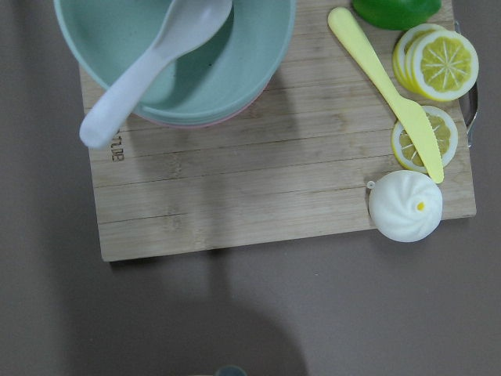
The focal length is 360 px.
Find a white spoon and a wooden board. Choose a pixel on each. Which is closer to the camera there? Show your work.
White spoon: at (192, 21), depth: about 24.7 cm
Wooden board: at (282, 171), depth: about 31.8 cm
Comparison: 24.7 < 31.8
Closer to the camera: white spoon
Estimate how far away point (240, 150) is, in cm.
31.6
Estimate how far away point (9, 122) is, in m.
0.316
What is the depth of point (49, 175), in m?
0.316
